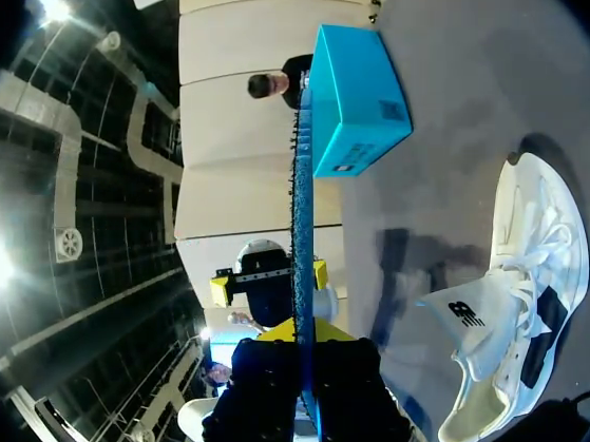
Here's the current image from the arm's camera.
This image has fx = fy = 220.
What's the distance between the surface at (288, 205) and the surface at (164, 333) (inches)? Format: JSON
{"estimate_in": 238.9}
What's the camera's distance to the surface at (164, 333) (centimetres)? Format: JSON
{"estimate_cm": 504.4}
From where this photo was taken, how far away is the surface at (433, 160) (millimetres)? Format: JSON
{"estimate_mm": 306}
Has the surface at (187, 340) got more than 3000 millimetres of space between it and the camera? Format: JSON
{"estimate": true}
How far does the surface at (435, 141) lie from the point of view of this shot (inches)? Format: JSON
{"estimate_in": 11.4}
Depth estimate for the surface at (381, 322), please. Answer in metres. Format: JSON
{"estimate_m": 0.547}
